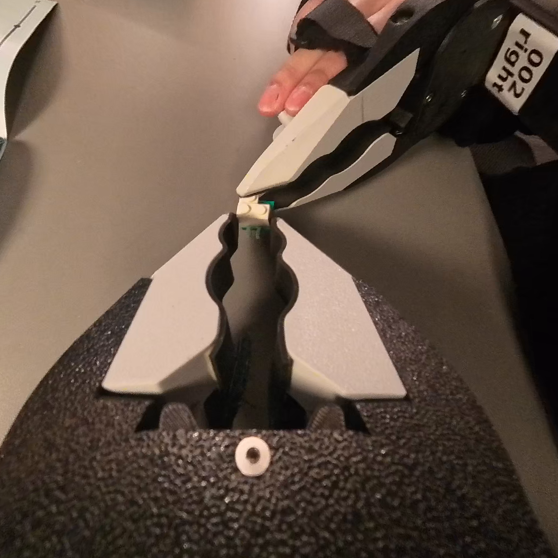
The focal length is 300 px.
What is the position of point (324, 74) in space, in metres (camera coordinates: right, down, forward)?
(0.021, -0.097, 0.133)

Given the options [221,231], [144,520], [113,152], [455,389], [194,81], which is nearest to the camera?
[144,520]

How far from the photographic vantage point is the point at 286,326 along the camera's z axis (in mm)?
81

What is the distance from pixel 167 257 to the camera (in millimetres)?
149

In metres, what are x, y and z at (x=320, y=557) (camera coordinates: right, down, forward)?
(0.005, 0.037, 0.044)

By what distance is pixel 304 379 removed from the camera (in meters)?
0.072

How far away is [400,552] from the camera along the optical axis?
0.046 meters

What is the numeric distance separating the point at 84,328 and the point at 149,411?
0.297 ft

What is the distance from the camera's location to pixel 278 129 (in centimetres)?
18.5

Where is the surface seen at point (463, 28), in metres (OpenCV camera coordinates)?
(0.083, -0.114, 0.133)

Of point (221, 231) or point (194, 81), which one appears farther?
point (194, 81)

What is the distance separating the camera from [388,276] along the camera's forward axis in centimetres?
19.0

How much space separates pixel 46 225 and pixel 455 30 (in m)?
0.212

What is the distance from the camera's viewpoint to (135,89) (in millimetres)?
171

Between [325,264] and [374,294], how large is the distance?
19 mm

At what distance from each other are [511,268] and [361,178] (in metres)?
0.124

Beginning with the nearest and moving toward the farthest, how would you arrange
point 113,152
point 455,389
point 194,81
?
point 455,389 → point 113,152 → point 194,81

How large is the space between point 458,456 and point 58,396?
79 mm

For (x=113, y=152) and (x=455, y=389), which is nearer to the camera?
(x=455, y=389)

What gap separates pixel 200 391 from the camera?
0.071m

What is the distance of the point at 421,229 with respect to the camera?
210 millimetres

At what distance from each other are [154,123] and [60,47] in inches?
3.21

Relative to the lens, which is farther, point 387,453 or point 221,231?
point 221,231
